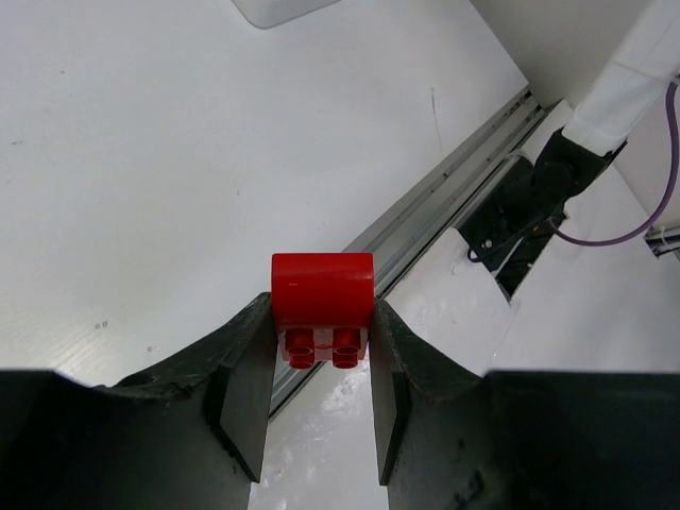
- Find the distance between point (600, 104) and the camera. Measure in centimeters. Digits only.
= 40.1
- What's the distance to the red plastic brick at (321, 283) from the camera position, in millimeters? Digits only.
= 130
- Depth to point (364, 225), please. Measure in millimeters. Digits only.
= 462
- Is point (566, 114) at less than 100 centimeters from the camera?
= Yes
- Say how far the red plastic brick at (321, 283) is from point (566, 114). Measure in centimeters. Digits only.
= 73.3
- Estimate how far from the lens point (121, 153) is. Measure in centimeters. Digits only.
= 36.2
